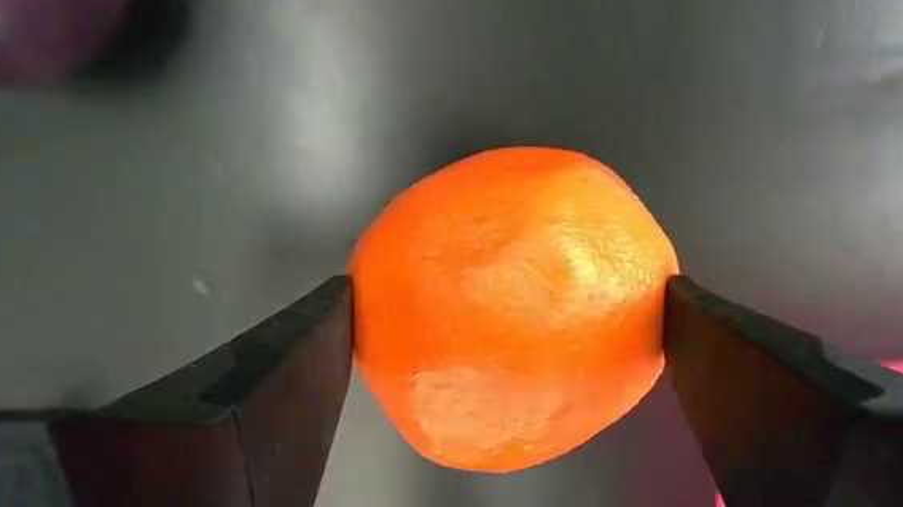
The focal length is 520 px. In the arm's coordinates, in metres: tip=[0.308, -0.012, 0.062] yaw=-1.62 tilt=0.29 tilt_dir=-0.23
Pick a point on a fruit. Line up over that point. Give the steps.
Fruit: pixel (513, 265)
Going straight down, the gripper lands at: (521, 306)
Offset right in the image ≈ -0.004 m
Offset up in the image ≈ 0.011 m
Image right, in the arm's axes = (cos(yaw), sin(yaw)) = (cos(-1.62), sin(-1.62)) = (-0.049, -0.999)
Image up, in the arm's axes = (-sin(yaw), cos(yaw)) = (0.999, -0.049)
Move = offset right × image right + offset up × image up = -0.004 × (-0.049, -0.999) + 0.011 × (0.999, -0.049) = (0.011, 0.003) m
Goal = tip + move = (0.308, -0.012) + (0.011, 0.003) = (0.319, -0.009) m
Length of the move = √(0.011² + 0.003²) = 0.011 m
Lined up before moving (within 0.02 m)? 0.011 < 0.02, so yes
